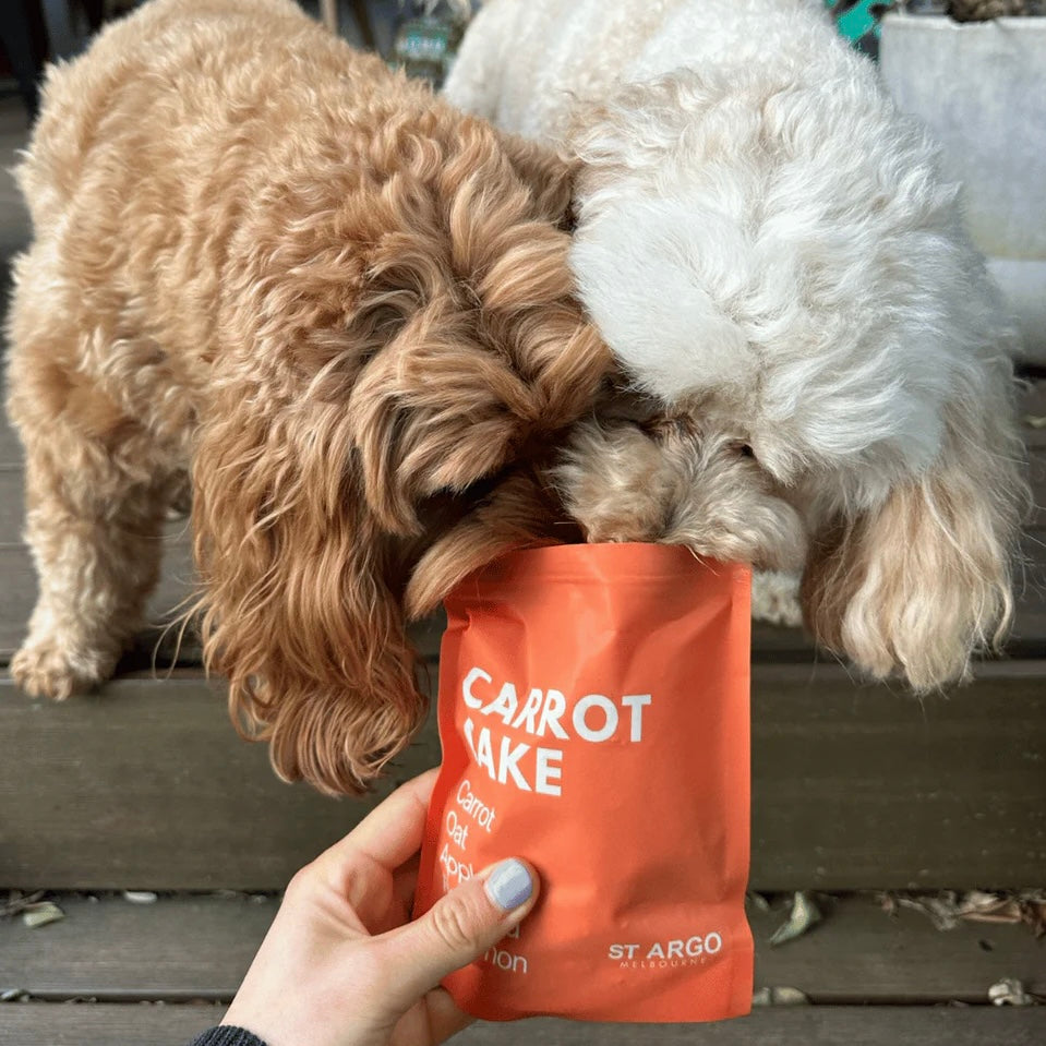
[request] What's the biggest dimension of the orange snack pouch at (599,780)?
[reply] 18.5 cm
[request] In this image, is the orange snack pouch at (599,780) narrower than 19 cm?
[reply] yes
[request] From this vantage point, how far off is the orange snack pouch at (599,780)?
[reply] 62.9 cm
